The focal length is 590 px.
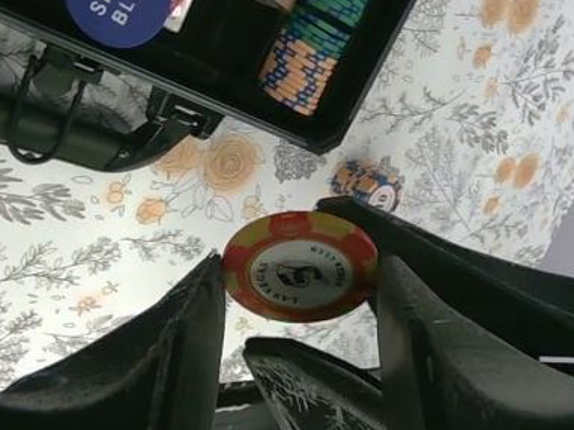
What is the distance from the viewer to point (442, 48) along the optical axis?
444 millimetres

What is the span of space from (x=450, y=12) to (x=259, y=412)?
365 millimetres

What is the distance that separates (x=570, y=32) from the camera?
53.3cm

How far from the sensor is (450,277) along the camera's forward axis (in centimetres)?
17.8

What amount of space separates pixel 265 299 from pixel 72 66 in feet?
0.502

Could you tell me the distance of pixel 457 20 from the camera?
0.438m

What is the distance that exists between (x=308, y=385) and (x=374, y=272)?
31mm

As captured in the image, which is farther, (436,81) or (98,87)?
(436,81)

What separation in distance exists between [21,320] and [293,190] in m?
0.192

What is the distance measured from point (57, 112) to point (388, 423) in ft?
0.758

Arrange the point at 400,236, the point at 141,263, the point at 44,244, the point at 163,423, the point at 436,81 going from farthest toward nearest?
1. the point at 436,81
2. the point at 141,263
3. the point at 44,244
4. the point at 400,236
5. the point at 163,423

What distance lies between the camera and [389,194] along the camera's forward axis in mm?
434

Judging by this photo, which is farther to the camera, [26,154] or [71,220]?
[71,220]

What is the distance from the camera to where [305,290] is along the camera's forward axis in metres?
0.150

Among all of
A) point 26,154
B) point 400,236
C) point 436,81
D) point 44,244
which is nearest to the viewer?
point 400,236

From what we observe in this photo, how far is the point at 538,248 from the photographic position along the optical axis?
2.300 ft

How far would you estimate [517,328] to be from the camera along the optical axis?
0.181 metres

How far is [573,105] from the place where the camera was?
59.6 cm

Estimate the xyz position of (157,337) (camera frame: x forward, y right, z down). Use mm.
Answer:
(94, -20, 19)

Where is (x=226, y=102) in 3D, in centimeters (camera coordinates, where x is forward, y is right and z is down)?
(29.9, -3.1, -5.7)

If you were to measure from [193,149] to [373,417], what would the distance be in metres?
0.251

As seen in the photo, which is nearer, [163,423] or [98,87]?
[163,423]

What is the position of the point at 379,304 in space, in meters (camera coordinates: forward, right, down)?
(0.131, 0.021, 0.020)
